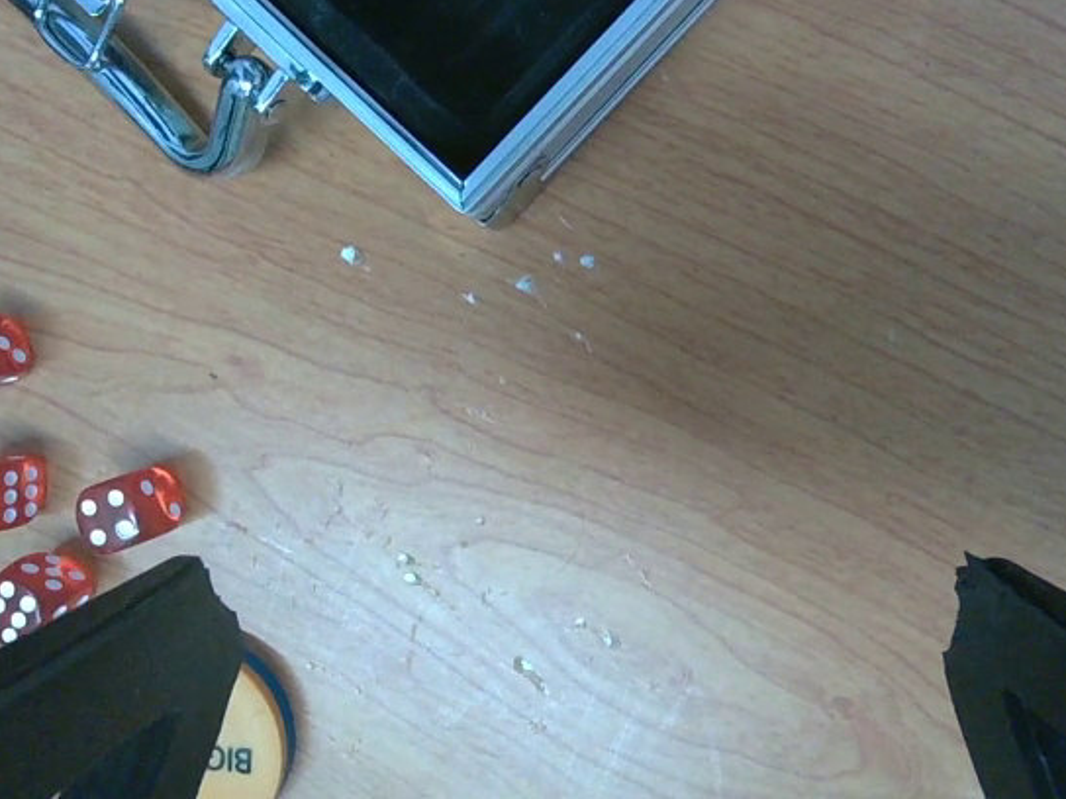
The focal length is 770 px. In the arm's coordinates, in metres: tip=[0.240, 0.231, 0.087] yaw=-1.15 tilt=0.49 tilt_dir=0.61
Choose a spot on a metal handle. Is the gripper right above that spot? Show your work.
Metal handle: at (228, 151)
Going straight down, the gripper lands at: (624, 489)
Gap right in the image ≈ -0.084 m
Gap up in the image ≈ 0.074 m
Image right, in the arm's axes = (cos(yaw), sin(yaw)) = (cos(-1.15), sin(-1.15)) = (0.408, -0.913)
Image up, in the arm's axes = (-sin(yaw), cos(yaw)) = (0.913, 0.408)
Move = gap right × image right + gap up × image up = -0.084 × (0.408, -0.913) + 0.074 × (0.913, 0.408) = (0.033, 0.107) m
Goal = tip + move = (0.240, 0.231) + (0.033, 0.107) = (0.273, 0.338) m
Length of the move = √(0.033² + 0.107²) = 0.112 m
Lined up (within 0.02 m)? 0.112 ≥ 0.02, so no
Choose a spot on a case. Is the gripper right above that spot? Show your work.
Case: at (481, 4)
Going straight down, the gripper lands at: (624, 489)
Gap right in the image ≈ -0.032 m
Gap up in the image ≈ 0.108 m
Image right, in the arm's axes = (cos(yaw), sin(yaw)) = (cos(-1.15), sin(-1.15)) = (0.408, -0.913)
Image up, in the arm's axes = (-sin(yaw), cos(yaw)) = (0.913, 0.408)
Move = gap right × image right + gap up × image up = -0.032 × (0.408, -0.913) + 0.108 × (0.913, 0.408) = (0.086, 0.073) m
Goal = tip + move = (0.240, 0.231) + (0.086, 0.073) = (0.326, 0.304) m
Length of the move = √(0.086² + 0.073²) = 0.113 m
Lined up (within 0.02 m)? 0.113 ≥ 0.02, so no
